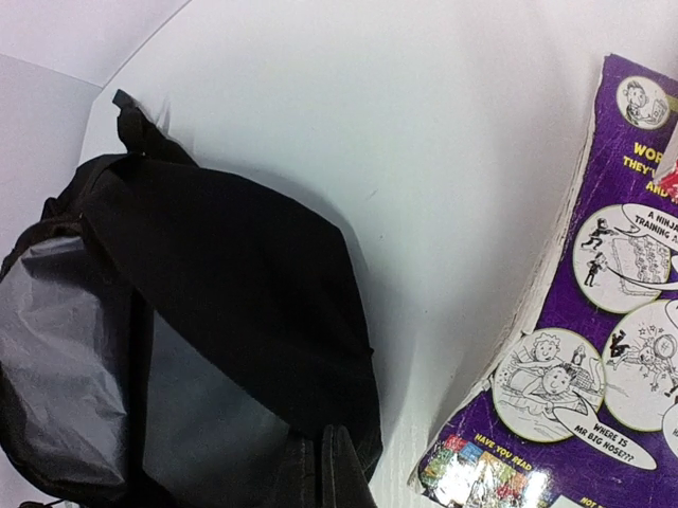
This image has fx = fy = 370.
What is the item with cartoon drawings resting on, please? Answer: A white surface
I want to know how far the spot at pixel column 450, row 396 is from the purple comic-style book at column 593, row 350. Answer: ~71 mm.
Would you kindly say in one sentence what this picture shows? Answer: The picture shows a black and grey fabric item and a purple illustrated book lying on a white surface, seen from above a dark gripper.
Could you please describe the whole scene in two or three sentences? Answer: A black and grey fabric item, which looks like a bag or pouch, lies on the left side of a white surface. On the right is a worn purple book with cartoon drawings in circles and speech bubbles, partly cut off by the edge of the photo. Dark gripper fingers are visible at the bottom.
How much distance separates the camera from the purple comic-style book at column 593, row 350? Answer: ~102 mm.
